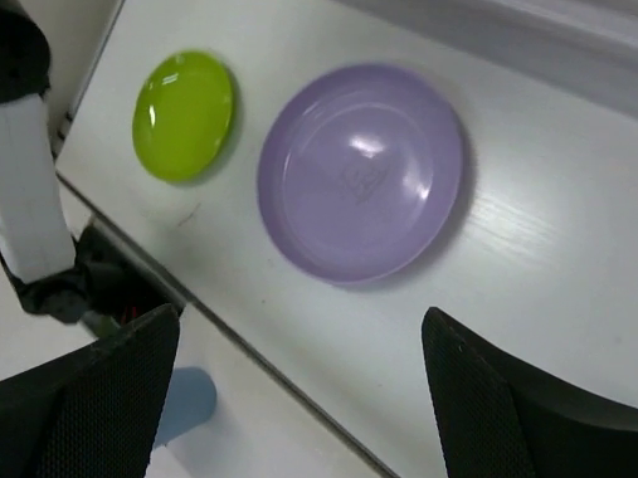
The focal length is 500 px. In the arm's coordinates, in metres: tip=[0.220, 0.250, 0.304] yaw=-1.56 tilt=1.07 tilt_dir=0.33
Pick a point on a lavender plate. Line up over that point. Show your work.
Lavender plate: pixel (361, 162)
Spot straight below the gripper: (489, 314)
Error right in the image ~ -0.107 m
Error up in the image ~ 0.138 m
Image right, in the arm's axes = (cos(yaw), sin(yaw)) = (cos(-1.56), sin(-1.56)) = (0.011, -1.000)
Image up, in the arm's axes = (-sin(yaw), cos(yaw)) = (1.000, 0.011)
Move = error right * image right + error up * image up = -0.107 * (0.011, -1.000) + 0.138 * (1.000, 0.011) = (0.137, 0.109) m
Target = tip + move = (0.220, 0.250) + (0.137, 0.109) = (0.357, 0.359) m
Length of the move = sqrt(0.137**2 + 0.109**2) = 0.175 m
Already lined up (within 0.02 m)? 0.175 >= 0.02, so no
